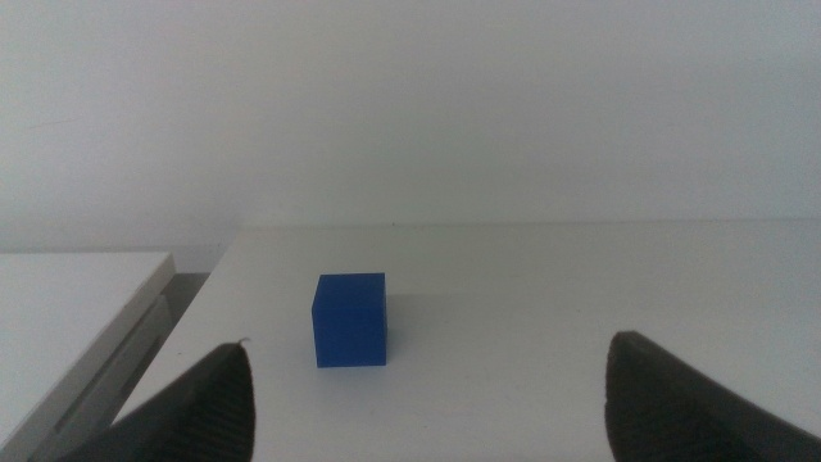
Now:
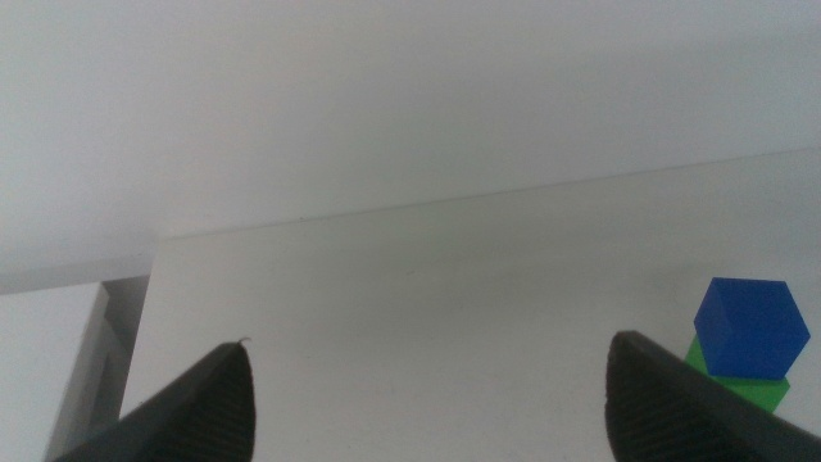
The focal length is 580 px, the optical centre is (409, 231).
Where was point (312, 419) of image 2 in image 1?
[373, 394]
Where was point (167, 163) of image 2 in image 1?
[260, 134]
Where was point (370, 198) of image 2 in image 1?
[466, 208]
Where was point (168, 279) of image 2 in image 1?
[234, 257]
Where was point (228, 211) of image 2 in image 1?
[312, 202]
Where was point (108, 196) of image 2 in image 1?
[194, 166]
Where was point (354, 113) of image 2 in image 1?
[463, 99]
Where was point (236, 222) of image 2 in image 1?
[317, 218]
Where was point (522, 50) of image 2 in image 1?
[657, 44]
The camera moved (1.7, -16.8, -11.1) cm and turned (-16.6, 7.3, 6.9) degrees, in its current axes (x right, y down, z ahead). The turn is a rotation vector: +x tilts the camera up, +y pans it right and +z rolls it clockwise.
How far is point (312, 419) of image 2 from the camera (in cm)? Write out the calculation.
Match in image 1: (373, 394)
Lens distortion: small
With the camera's turn undone = (373, 394) rotated by (16.6, -7.3, -6.9) degrees = (310, 231)
Shift in y = 231 - 419 = -188 px
Pixels from centre = 231 - 231 = 0 px
Depth = (focal length * move down - pixels from centre * move ahead) / shift = (580 * (-16.8) - 0 * (-11.1)) / (-188) = (-9744 - 0) / (-188) = -9744 / (-188) = 51.8 cm
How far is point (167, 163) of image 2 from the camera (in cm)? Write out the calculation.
Match in image 1: (260, 134)
Lens distortion: small
With the camera's turn undone = (260, 134) rotated by (16.6, -7.3, -6.9) degrees = (136, -35)
Shift in y = -35 - 163 = -198 px
Pixels from centre = -35 - 231 = -266 px
Depth = (focal length * move down - pixels from centre * move ahead) / shift = (580 * (-16.8) - (-266) * (-11.1)) / (-198) = (-9744 - 2952.6) / (-198) = -12696.6 / (-198) = 64.1 cm
